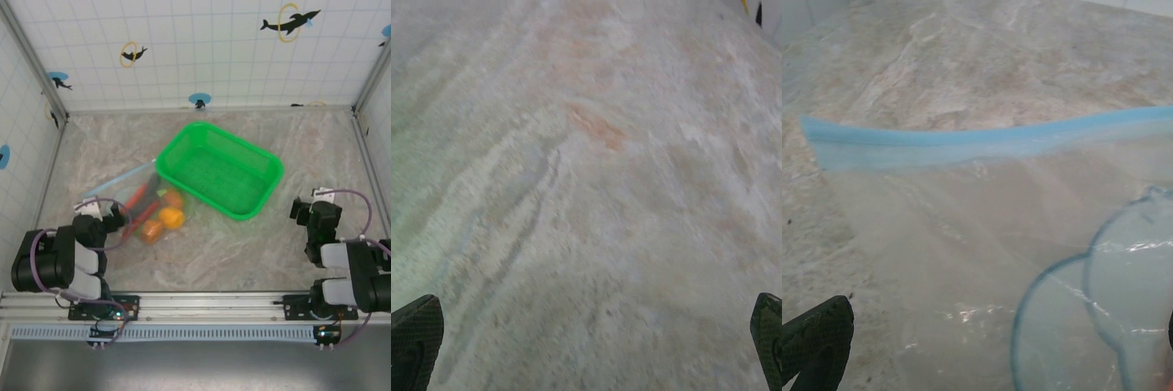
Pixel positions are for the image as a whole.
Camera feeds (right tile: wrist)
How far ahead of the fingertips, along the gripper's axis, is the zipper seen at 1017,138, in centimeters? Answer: 14.0 cm
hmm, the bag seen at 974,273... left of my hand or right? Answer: Left
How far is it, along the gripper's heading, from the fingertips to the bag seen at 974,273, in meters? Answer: 0.046 m
